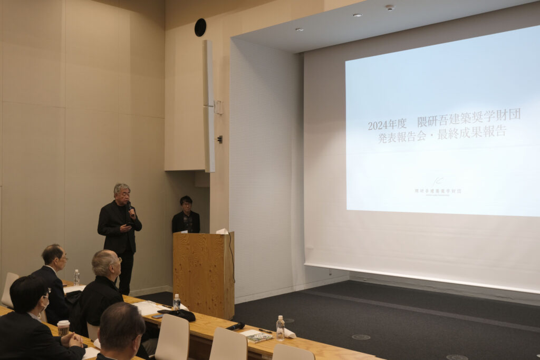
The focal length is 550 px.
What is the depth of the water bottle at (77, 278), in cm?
597.6
